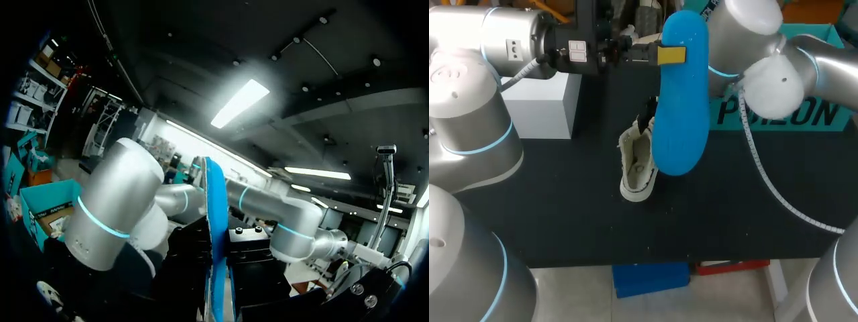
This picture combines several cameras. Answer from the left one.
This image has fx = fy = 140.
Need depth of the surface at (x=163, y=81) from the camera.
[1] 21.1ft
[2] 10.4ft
2
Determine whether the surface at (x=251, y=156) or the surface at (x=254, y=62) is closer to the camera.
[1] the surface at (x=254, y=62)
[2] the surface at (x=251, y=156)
1
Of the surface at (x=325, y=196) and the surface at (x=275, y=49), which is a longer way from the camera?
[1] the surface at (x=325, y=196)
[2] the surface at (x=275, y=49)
1
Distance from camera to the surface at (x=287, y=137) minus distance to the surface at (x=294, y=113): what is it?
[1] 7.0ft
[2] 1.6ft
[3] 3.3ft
3
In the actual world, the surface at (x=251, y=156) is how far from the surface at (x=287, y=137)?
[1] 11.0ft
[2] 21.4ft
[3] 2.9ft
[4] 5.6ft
4
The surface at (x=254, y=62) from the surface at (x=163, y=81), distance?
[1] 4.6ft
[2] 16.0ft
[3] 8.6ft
3
